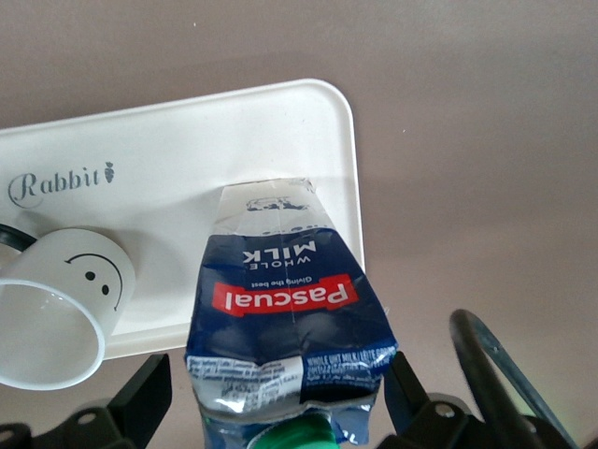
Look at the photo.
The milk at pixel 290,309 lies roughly 4 centimeters from the fingertips.
